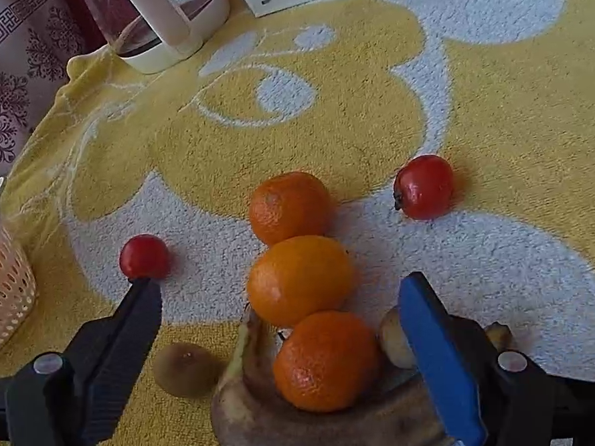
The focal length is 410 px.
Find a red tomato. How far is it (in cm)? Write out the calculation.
Pixel: (422, 185)
Edge pixels: (423, 155), (423, 219)
Span in the image = 219 - 155 = 64 px
True span ~ 2.8 cm
Depth = focal length * true span / span in the image = 410 * 2.8 / 64 = 17.9 cm
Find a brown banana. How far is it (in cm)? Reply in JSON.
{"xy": [392, 432], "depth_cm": 10.6}
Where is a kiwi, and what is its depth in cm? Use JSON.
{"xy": [184, 369], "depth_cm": 15.9}
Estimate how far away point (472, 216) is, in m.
0.171
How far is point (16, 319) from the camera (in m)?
0.237
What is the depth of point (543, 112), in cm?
18.6
